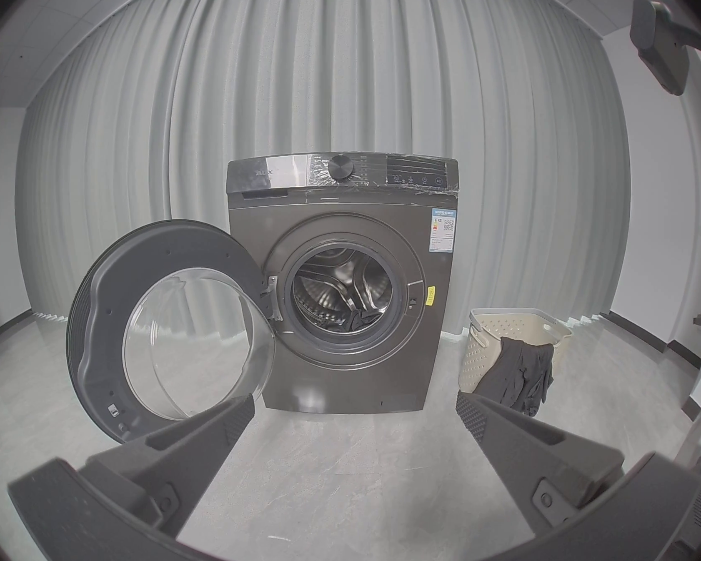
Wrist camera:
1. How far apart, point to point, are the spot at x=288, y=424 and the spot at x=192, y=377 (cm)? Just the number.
56.6
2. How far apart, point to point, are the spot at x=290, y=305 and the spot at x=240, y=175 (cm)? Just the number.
37.3
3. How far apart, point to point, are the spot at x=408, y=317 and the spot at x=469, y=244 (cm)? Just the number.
75.3
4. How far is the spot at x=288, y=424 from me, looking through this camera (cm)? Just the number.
67.6
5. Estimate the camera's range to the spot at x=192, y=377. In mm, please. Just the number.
845
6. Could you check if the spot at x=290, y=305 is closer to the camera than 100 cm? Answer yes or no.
yes
